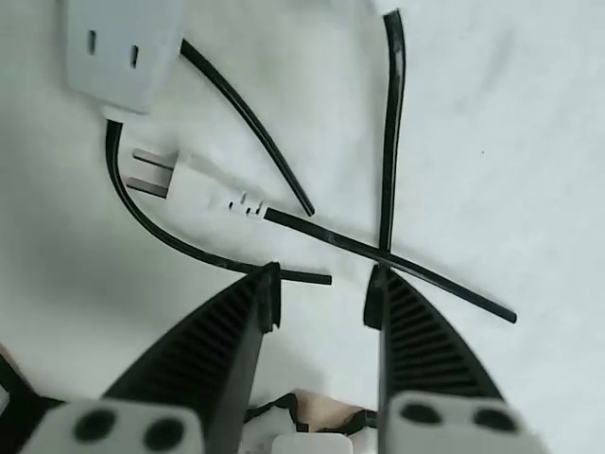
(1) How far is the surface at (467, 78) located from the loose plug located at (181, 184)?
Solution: Somewhere around 0.108 meters.
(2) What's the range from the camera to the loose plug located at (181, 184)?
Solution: Somewhere near 0.160 meters.
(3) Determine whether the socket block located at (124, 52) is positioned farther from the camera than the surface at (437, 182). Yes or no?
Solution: No.
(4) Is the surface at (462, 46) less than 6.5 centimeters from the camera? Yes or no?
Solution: No.
